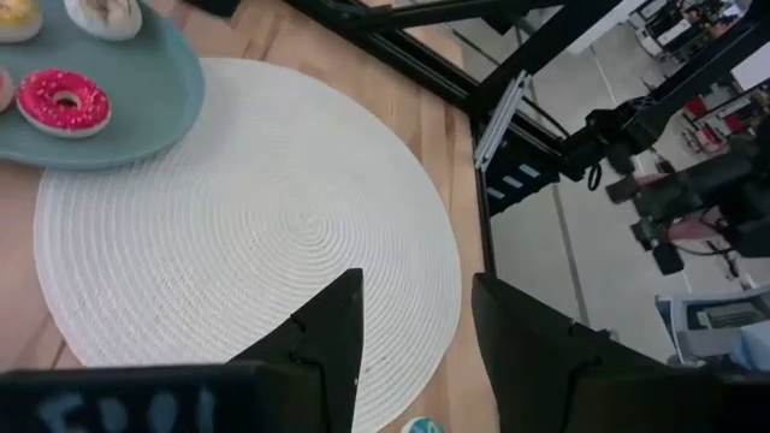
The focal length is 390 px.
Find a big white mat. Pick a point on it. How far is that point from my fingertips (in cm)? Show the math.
Where the fingertips would meet: at (424, 288), depth ≈ 11.0 cm
Big white mat: at (241, 241), depth ≈ 31.1 cm
Forward = object depth - fingertip depth = 31.1 - 11.0 = 20.1 cm
Right of the fingertips ≈ -12.8 cm
Down from the fingertips ≈ -0.3 cm
Distance = √(forward² + right² + down²) = √(20.1² + (-12.8)² + (-0.3)²) = 23.8 cm
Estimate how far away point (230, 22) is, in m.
0.41
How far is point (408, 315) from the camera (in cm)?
37.5
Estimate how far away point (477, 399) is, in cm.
38.0
